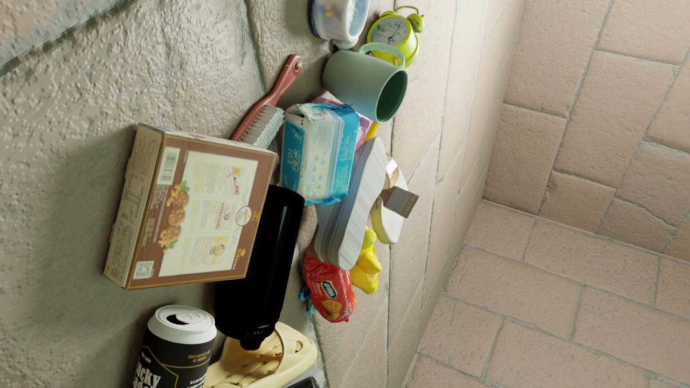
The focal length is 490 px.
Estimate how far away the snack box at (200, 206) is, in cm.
48.3
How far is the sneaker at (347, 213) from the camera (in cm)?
79.3
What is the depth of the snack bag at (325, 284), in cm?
88.3
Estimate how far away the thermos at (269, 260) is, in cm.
61.2
